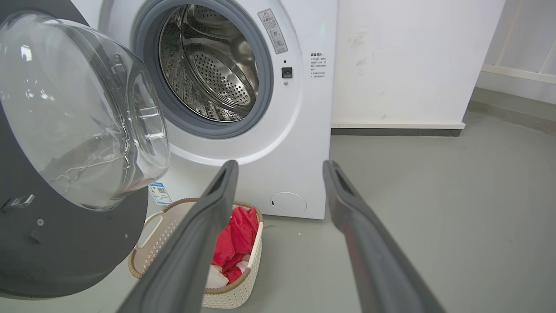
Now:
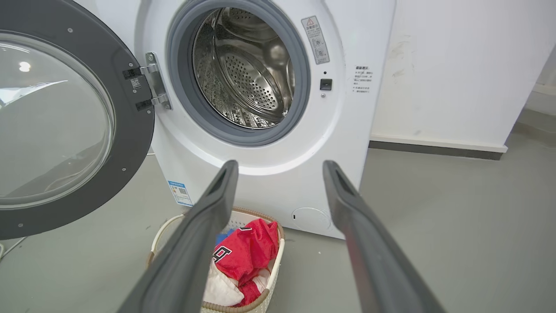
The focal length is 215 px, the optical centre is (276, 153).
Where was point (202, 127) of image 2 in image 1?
[174, 123]
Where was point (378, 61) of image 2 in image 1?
[330, 47]
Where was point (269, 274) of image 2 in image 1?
[250, 255]
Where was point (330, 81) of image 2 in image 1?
[290, 69]
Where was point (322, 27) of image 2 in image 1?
[277, 19]
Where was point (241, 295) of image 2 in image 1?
[226, 280]
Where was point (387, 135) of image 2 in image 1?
[356, 122]
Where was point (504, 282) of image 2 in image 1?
[466, 242]
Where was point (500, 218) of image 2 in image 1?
[460, 187]
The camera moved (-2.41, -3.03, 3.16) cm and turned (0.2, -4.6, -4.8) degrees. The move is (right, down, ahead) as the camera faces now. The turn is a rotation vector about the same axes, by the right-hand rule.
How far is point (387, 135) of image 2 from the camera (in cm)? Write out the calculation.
In image 1: (356, 122)
Lens distortion: small
Corrected for the turn = (356, 122) rotated by (-0.2, 4.6, 4.8) degrees = (379, 129)
Parallax in x = 379 - 387 = -8 px, too small to triangulate
Depth ~ 102.8 cm
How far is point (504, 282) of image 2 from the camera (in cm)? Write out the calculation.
In image 1: (466, 242)
Lens distortion: too large to triangulate
Depth ~ 52.2 cm
